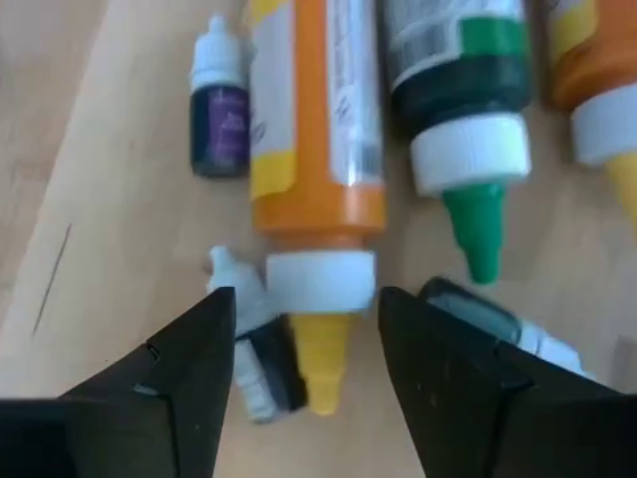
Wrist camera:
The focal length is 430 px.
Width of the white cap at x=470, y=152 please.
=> 1.6 cm.
